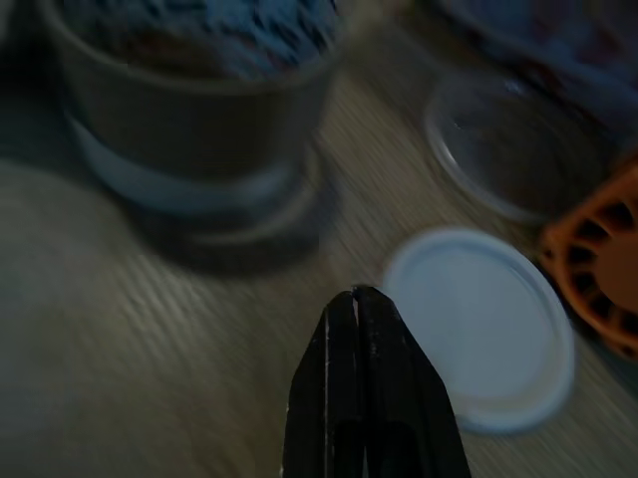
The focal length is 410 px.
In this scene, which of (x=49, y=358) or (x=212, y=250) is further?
(x=212, y=250)

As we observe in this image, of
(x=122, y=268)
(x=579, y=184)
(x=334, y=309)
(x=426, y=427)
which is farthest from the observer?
(x=579, y=184)

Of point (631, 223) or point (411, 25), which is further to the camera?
point (411, 25)

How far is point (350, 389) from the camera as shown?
0.232 ft

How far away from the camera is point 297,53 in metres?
0.149

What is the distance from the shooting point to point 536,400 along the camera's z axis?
13.4 cm

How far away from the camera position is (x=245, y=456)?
10.8 cm

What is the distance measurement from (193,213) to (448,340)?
0.097m

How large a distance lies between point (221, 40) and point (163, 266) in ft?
0.296

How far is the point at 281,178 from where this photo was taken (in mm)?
148

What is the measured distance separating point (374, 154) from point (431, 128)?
0.032 metres

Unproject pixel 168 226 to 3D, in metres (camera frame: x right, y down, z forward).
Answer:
(-0.049, -0.003, 0.133)

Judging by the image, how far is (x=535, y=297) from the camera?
152 mm

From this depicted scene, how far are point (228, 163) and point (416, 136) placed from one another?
0.101m

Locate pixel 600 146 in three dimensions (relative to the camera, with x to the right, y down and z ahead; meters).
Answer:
(0.147, -0.046, 0.206)

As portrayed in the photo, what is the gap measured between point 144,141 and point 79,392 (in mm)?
69

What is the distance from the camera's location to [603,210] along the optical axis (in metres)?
0.133

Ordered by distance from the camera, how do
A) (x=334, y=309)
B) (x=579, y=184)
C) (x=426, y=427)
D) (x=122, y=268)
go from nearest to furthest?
(x=426, y=427) → (x=334, y=309) → (x=122, y=268) → (x=579, y=184)

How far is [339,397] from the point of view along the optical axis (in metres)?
0.069

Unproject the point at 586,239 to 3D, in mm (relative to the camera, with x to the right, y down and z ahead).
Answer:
(95, 2, 140)

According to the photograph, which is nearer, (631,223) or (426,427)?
(426,427)

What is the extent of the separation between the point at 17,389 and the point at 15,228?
4.7 centimetres

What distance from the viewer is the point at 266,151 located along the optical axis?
4.68 inches
